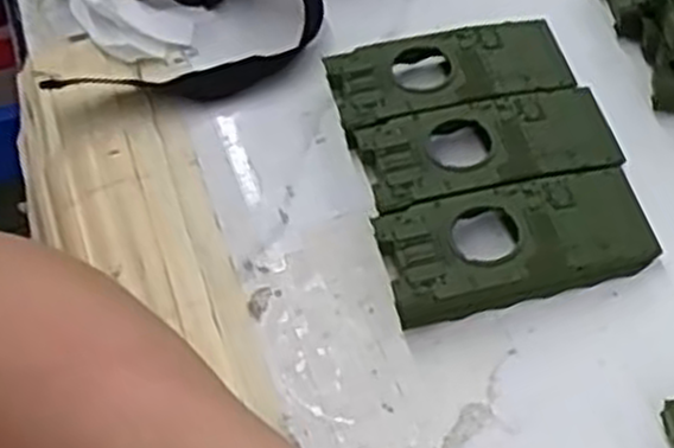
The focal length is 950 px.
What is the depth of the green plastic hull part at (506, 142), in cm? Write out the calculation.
Edge pixels: (365, 171), (604, 119)
True size ≈ 10.3 cm
Apparent size = √((604 - 365)² + (171 - 119)²) = 245 px
Distance from the camera = focal length × true size / apparent size = 950 × 10.3 / 245 = 39.9 cm
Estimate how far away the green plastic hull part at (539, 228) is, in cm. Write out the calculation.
Edge pixels: (389, 274), (643, 211)
True size ≈ 10.3 cm
Apparent size = √((643 - 389)² + (274 - 211)²) = 262 px
Distance from the camera = focal length × true size / apparent size = 950 × 10.3 / 262 = 37.3 cm
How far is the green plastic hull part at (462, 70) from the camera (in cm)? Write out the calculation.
Edge pixels: (331, 93), (559, 45)
True size ≈ 10.4 cm
Apparent size = √((559 - 331)² + (93 - 45)²) = 233 px
Distance from the camera = focal length × true size / apparent size = 950 × 10.4 / 233 = 42.4 cm
